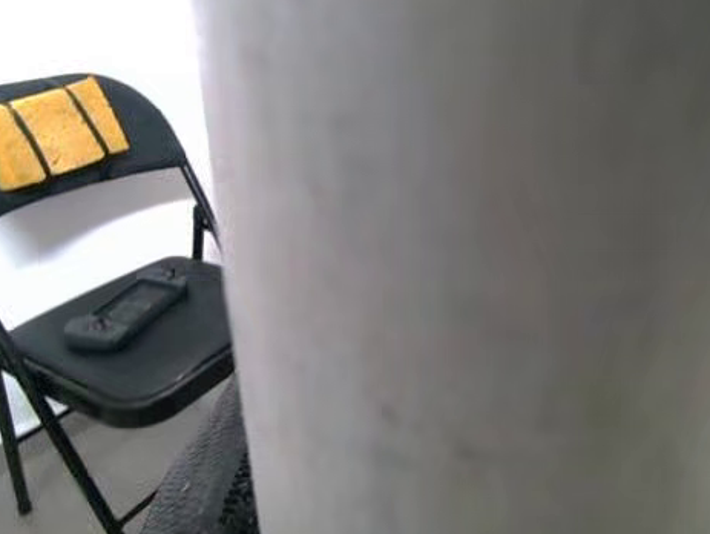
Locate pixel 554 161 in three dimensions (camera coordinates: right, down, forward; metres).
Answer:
(0.015, -0.008, 0.046)

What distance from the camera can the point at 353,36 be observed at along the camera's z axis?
47 mm

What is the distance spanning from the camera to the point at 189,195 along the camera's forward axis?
1353mm

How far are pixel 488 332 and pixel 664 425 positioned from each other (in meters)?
0.018

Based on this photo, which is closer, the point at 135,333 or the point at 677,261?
the point at 677,261

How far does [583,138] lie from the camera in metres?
0.046

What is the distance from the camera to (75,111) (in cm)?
95.5

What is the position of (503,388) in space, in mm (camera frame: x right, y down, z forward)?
(13, 10, 52)

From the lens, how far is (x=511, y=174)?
1.85 inches

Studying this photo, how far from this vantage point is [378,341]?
53 millimetres

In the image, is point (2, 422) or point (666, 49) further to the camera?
point (2, 422)

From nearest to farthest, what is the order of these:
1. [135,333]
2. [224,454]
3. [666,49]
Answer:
[666,49] < [224,454] < [135,333]

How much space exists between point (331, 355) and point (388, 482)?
0.044 feet

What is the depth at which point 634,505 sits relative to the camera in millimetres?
57

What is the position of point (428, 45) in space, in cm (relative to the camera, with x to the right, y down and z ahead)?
(0.5, -1.6, 4.6)

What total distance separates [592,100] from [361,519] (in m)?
0.043

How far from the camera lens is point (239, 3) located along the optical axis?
50 mm

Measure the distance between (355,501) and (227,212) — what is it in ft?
0.099

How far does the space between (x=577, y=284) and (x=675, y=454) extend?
2.0 cm

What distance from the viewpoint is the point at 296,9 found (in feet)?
0.157

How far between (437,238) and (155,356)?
0.854m

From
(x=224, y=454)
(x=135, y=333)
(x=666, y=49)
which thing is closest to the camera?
(x=666, y=49)

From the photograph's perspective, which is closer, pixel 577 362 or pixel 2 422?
pixel 577 362
